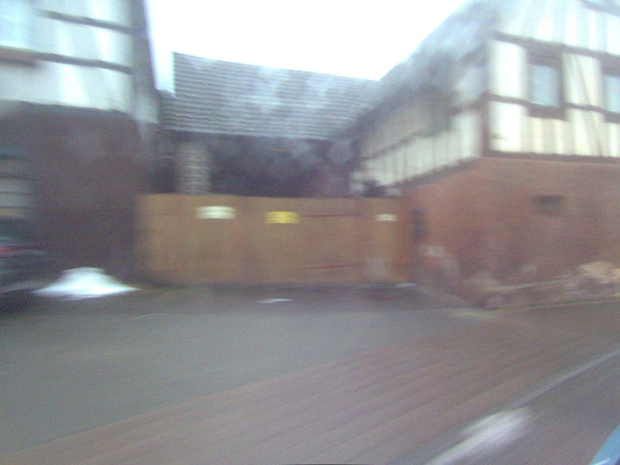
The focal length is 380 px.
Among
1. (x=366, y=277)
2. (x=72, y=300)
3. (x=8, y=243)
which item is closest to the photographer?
(x=8, y=243)

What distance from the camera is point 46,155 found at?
7492mm

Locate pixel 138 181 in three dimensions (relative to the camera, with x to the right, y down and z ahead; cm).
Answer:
(-344, -99, 792)

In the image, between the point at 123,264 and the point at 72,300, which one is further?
the point at 123,264

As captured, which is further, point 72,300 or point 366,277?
point 366,277

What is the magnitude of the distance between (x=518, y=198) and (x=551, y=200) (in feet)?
2.99

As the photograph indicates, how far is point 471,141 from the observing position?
7.19 metres

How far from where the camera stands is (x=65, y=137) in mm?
7558

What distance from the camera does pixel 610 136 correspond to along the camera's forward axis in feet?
24.6

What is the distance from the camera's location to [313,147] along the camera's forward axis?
14.4 metres

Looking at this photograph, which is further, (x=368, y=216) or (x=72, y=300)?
(x=368, y=216)

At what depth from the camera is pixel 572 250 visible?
23.9 feet

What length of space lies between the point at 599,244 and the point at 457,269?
2921 mm

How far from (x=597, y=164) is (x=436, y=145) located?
3.14 meters

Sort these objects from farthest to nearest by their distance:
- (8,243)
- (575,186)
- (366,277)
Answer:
1. (366,277)
2. (575,186)
3. (8,243)

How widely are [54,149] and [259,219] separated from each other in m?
4.05

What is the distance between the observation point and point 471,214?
277 inches

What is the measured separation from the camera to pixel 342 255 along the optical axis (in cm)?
889

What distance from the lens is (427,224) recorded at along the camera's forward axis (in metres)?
8.58

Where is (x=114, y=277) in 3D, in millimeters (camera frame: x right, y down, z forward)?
(-3874, 863, 7838)

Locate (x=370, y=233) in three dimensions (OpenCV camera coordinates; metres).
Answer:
(1.45, 0.03, 9.07)

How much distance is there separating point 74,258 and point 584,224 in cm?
995

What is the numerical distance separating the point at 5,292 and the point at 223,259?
3.73 metres
